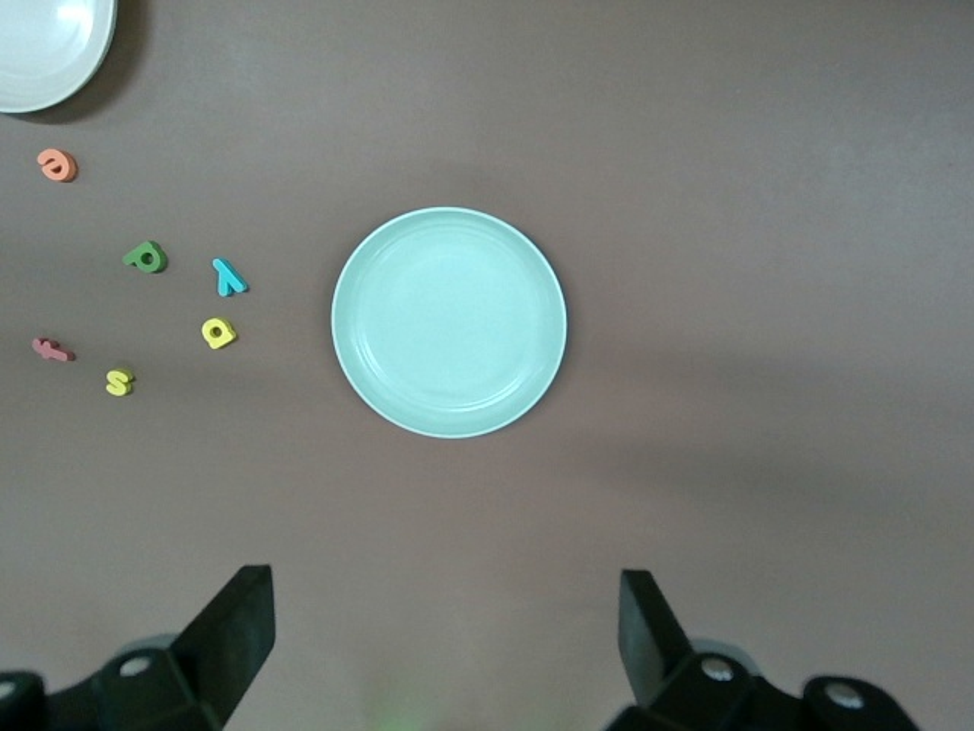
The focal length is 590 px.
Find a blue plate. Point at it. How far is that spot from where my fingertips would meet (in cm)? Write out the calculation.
Where the fingertips would meet: pixel (452, 582), depth ≈ 16.4 cm
Blue plate: pixel (451, 323), depth ≈ 51.9 cm
Forward = object depth - fingertip depth = 51.9 - 16.4 = 35.5 cm
Right of the fingertips ≈ -2.4 cm
Down from the fingertips ≈ -9.9 cm
Straight-line distance = sqrt(forward^2 + right^2 + down^2) = sqrt(35.5^2 + (-2.4)^2 + (-9.9)^2) = 36.9 cm
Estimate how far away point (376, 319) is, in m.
0.519
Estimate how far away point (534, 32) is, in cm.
45.6
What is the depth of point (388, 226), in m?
0.475
